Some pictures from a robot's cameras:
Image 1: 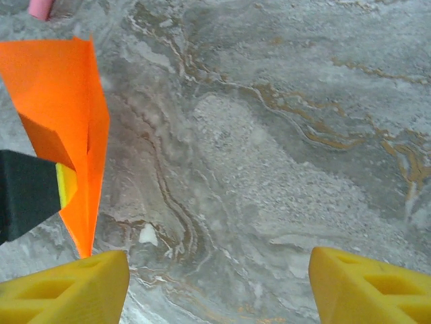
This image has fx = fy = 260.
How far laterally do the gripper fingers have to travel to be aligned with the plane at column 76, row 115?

Close to 4.5 in left.

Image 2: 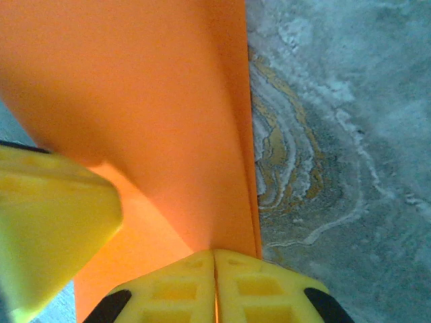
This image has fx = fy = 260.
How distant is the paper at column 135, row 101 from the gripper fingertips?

2.4 in from the fingertips.

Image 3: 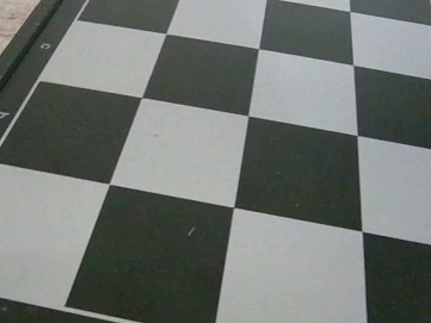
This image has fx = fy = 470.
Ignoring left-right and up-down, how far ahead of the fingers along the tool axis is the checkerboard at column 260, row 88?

4.0 in.

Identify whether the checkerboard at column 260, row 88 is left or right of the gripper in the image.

Looks like right.

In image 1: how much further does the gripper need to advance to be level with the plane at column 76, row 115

About 5.5 in along the axis.

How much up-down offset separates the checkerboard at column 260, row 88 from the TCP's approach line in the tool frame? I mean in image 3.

Approximately 0.5 in up.

